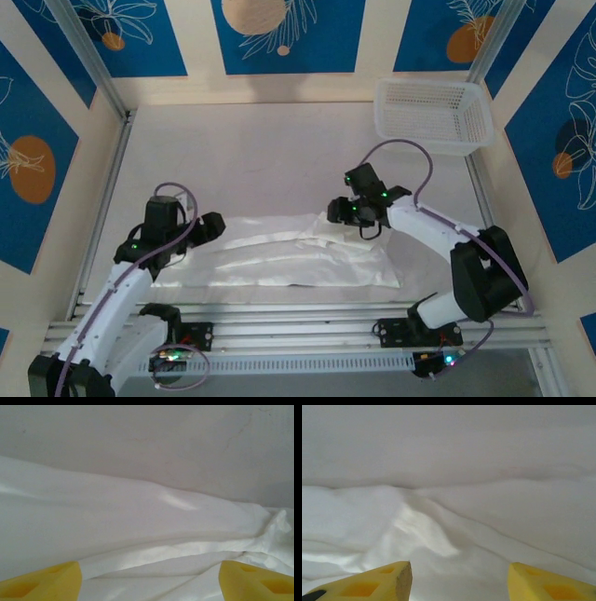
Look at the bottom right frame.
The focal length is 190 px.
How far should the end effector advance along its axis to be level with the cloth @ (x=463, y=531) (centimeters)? 6.2 cm.
